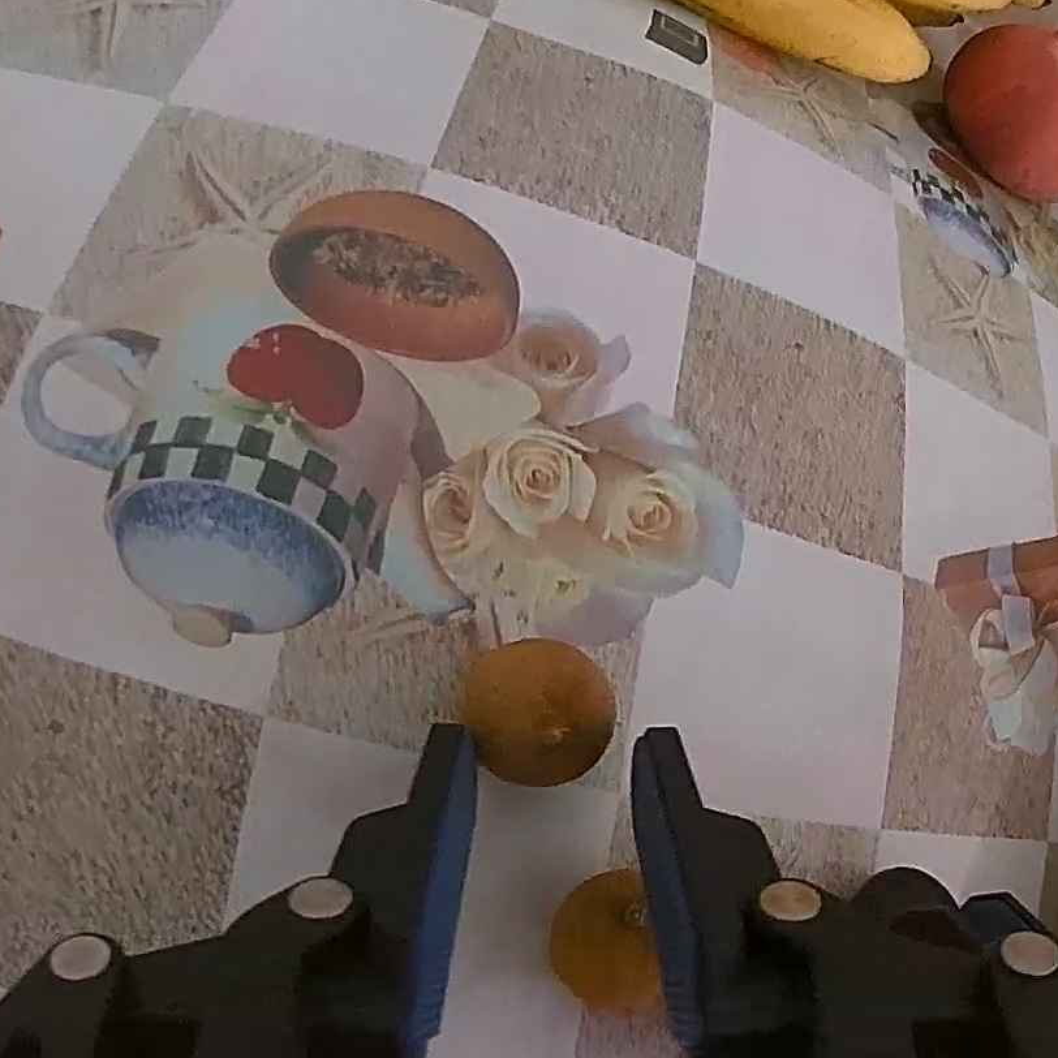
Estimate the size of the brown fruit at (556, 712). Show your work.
Actual span ≈ 2.5 cm
Edges: (461, 712), (615, 712)
Span in the image = 615 - 461 = 154 px
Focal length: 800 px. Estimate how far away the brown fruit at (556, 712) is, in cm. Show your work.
Distance = focal length * actual span / span in the image = 800 * 2.5 / 154 = 13.0 cm
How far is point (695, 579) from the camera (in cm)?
16.2
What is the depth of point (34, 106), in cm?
14.0
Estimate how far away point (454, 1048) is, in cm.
12.2
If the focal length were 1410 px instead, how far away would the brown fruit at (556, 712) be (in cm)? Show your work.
Distance = focal length * actual span / span in the image = 1410 * 2.5 / 154 = 22.9 cm
